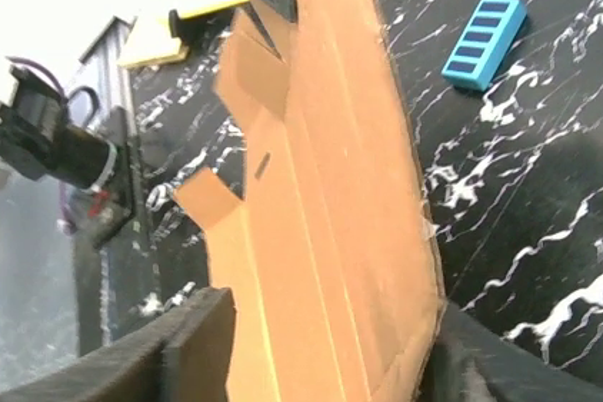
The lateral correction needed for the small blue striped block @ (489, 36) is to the right.
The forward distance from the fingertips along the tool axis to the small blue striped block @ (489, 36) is 0.230 m.
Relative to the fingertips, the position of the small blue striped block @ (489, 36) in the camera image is higher.
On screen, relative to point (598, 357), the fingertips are higher.
